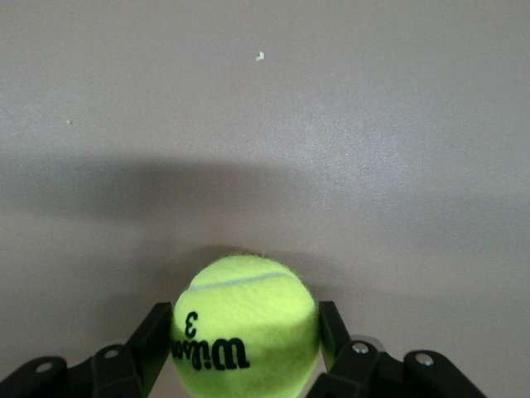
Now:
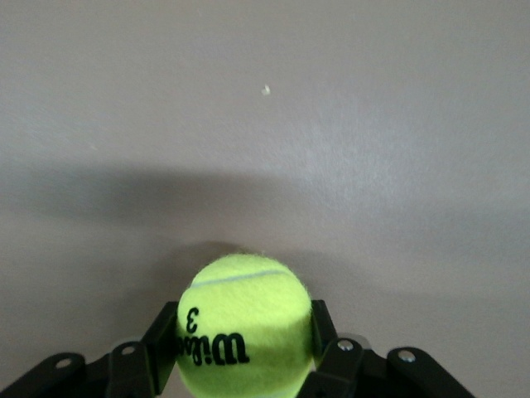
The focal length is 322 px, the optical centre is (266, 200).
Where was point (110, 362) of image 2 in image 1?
on the gripper
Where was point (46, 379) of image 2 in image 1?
on the gripper
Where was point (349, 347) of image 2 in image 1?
on the gripper
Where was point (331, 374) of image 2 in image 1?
on the gripper
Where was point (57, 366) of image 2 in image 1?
on the gripper
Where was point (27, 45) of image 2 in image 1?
out of view
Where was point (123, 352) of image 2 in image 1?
on the gripper
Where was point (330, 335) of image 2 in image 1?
on the gripper
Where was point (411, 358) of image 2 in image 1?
on the gripper
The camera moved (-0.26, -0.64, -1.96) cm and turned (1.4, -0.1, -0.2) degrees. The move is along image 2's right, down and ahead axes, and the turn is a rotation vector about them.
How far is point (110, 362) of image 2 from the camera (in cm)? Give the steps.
In image 1: it moves with the camera, so can't triangulate
Depth: about 10.6 cm
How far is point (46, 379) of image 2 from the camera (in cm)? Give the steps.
In image 1: it moves with the camera, so can't triangulate
Depth: about 9.7 cm
